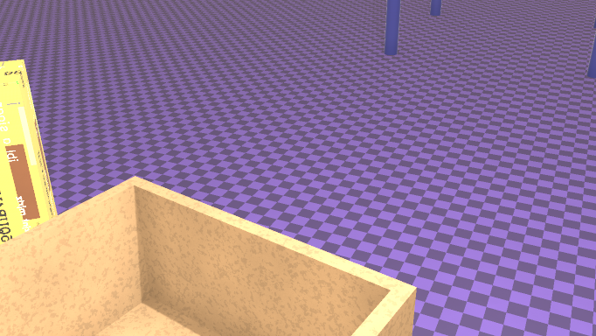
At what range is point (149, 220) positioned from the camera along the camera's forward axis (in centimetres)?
49.6

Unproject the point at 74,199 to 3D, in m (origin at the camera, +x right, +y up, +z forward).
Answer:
(-0.271, -0.038, 0.708)

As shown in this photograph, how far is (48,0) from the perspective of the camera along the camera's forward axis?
180.3 centimetres

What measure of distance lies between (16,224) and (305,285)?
313mm

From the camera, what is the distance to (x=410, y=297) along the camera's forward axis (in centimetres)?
36.6

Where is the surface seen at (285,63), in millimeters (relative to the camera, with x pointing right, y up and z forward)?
(-26, 210, 1184)

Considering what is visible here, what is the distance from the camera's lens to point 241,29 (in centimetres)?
143.7

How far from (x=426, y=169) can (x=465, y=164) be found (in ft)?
0.178

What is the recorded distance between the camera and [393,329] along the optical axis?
35.5cm

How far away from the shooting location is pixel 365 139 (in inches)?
33.63

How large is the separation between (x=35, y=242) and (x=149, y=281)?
0.133 meters

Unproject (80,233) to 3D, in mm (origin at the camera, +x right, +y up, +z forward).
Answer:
(-169, -51, 456)

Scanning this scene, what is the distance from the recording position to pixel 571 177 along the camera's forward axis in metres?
0.749

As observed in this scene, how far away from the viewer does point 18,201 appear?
54.9cm

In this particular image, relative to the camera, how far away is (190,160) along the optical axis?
0.798 metres
